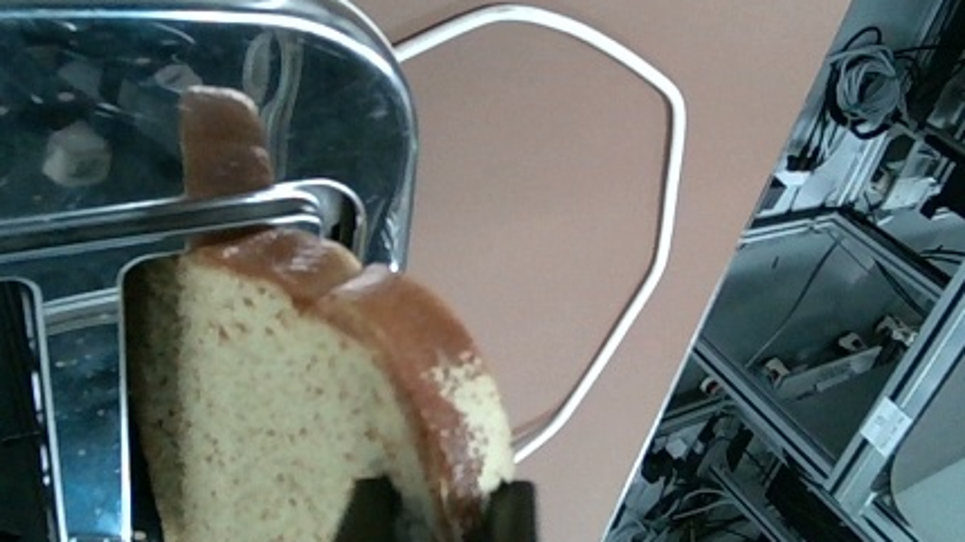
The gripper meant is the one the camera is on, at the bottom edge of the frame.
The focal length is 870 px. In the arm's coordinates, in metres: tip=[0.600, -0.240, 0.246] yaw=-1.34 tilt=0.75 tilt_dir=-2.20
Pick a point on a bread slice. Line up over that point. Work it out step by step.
Bread slice: at (309, 423)
Where the gripper would land: (123, 34)
Offset right in the picture ~ -0.014 m (measured parallel to the ground, though from here the point appears right of the landing spot)
Offset up in the picture ~ 0.010 m (measured parallel to the ground, though from here the point appears below the landing spot)
Picture right, in the arm's axes = (cos(yaw), sin(yaw)) = (cos(-1.34), sin(-1.34)) = (0.229, -0.973)
Picture up, in the arm's axes = (-sin(yaw), cos(yaw)) = (0.973, 0.229)
Move = offset right * picture right + offset up * picture up = -0.014 * (0.229, -0.973) + 0.010 * (0.973, 0.229) = (0.007, 0.016) m
New position = tip + move = (0.600, -0.240) + (0.007, 0.016) = (0.607, -0.224) m
Distance to move = sqrt(0.007**2 + 0.016**2) = 0.017 m
Lined up already (within 0.02 m)? 0.017 < 0.02, so yes
